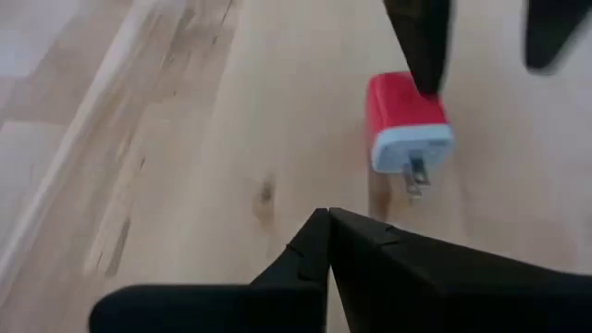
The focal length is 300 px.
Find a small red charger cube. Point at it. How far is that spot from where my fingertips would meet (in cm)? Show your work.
Where the fingertips would meet: pixel (325, 220), depth ≈ 10.9 cm
Small red charger cube: pixel (410, 132), depth ≈ 12.5 cm
Forward = object depth - fingertip depth = 12.5 - 10.9 = 1.6 cm
Right of the fingertips ≈ 3.7 cm
Down from the fingertips ≈ -3.3 cm
Distance = sqrt(forward^2 + right^2 + down^2) = sqrt(1.6^2 + 3.7^2 + (-3.3)^2) = 5.2 cm
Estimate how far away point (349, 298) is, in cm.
7.8
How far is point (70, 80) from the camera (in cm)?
19.8
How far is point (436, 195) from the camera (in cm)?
14.6
